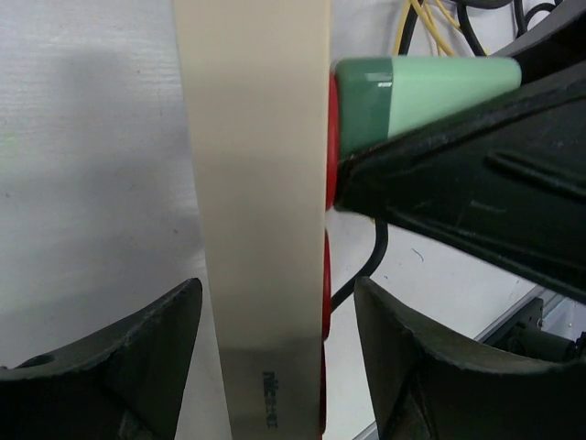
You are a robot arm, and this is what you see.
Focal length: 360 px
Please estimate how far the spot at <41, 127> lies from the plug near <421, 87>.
5.3 in
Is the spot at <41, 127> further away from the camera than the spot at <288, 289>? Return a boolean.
true
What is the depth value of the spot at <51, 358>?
2.9 in
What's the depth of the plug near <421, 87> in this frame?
3.3 in
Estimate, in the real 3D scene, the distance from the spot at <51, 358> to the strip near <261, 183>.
2.2 in
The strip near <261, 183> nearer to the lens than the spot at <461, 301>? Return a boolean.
true
